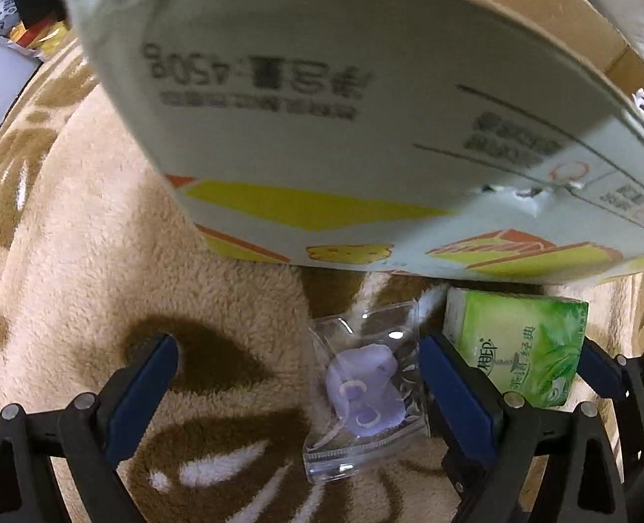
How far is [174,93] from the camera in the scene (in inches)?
1.18

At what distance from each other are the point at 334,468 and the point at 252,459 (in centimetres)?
3.6

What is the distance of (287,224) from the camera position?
0.245 feet

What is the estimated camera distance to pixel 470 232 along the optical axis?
7.0 centimetres

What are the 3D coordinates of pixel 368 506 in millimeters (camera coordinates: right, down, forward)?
(25, 120, 113)

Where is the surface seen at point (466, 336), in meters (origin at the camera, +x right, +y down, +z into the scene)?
(0.056, 0.029, 0.107)

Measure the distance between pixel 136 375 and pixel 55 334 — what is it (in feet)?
0.26

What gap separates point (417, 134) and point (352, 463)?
0.13m

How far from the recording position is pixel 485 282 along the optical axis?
0.459ft

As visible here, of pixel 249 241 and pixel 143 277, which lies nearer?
pixel 249 241

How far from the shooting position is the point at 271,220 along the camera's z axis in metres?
0.07

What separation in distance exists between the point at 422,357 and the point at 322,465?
2.51 inches

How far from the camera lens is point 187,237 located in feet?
0.39

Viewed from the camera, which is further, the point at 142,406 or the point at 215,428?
the point at 215,428

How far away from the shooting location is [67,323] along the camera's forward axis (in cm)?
10.5

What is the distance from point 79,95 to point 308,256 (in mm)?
202

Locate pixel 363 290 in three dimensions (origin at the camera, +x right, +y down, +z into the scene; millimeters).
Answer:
(18, 12, 130)

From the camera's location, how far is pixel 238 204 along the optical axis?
6.4 cm

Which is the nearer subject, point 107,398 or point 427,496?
point 107,398

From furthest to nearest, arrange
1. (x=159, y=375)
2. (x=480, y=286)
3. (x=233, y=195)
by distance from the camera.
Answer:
(x=480, y=286), (x=159, y=375), (x=233, y=195)

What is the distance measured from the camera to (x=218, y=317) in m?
0.12

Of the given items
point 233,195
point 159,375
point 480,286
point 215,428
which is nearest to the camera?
point 233,195

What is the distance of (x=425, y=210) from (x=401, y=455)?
0.390 ft
